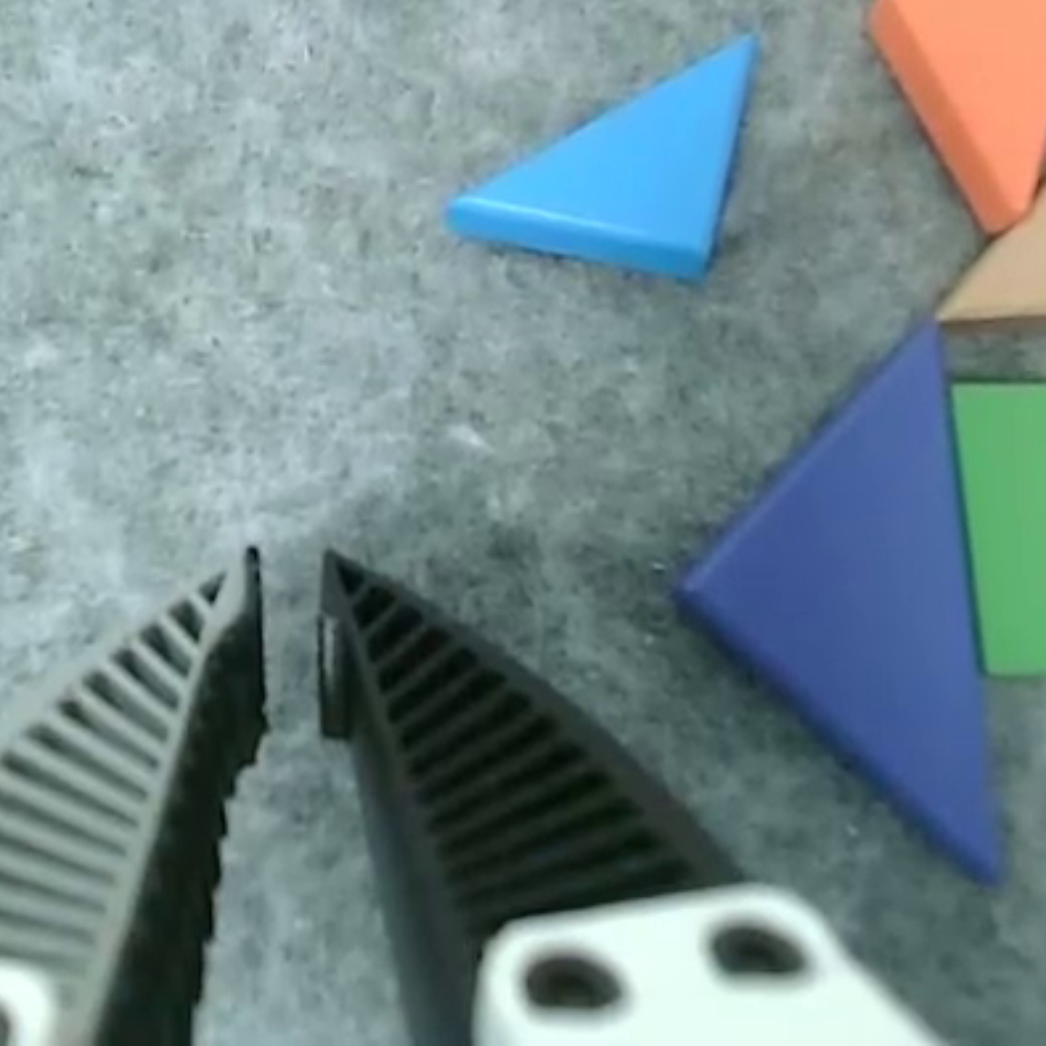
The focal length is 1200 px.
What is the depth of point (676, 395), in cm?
16.0
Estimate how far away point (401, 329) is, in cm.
16.1
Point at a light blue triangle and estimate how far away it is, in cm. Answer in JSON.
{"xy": [626, 184], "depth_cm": 15.5}
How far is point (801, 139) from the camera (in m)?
0.17
